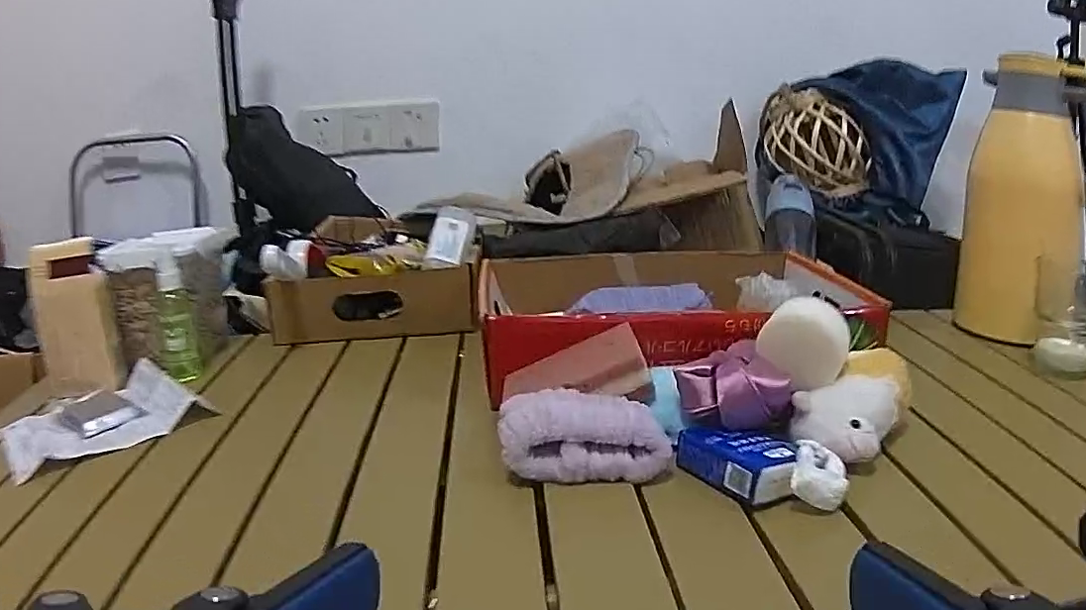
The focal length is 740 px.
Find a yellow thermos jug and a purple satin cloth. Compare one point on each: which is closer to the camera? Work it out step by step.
Yellow thermos jug: pixel (1025, 173), depth ≈ 64.9 cm
Purple satin cloth: pixel (732, 388), depth ≈ 44.6 cm
Depths: 44.6 < 64.9
Answer: purple satin cloth
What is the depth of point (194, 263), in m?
0.62
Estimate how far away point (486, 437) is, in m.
0.51
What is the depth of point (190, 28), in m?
1.08
